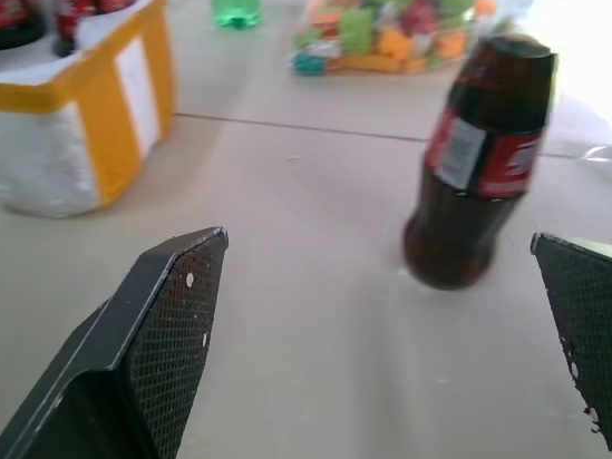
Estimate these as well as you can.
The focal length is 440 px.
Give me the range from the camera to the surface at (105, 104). 27.1 cm.
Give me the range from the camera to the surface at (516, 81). 18.4 cm.
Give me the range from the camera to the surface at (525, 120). 19.1 cm.
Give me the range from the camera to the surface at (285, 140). 38.7 cm.
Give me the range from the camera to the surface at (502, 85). 18.6 cm.
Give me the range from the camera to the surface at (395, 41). 45.4 cm.
